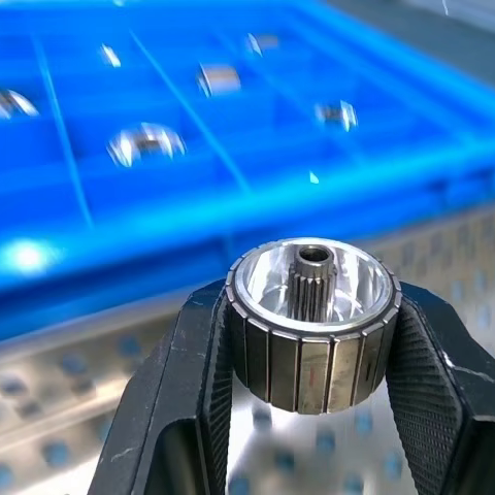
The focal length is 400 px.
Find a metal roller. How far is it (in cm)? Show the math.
Pixel: (315, 303)
Opposite edges: (229, 309), (390, 341)
Size in pixels = √((390 − 229)² + (341 − 309)²) = 164 px
Actual size ≈ 3.1 cm
Depth = focal length × actual size / size in pixels = 400 × 3.1 / 164 = 7.6 cm
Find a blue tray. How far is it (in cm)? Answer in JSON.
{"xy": [152, 241], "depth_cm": 11.5}
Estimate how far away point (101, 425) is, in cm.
12.3
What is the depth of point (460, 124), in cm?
19.3
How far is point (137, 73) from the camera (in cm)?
22.9
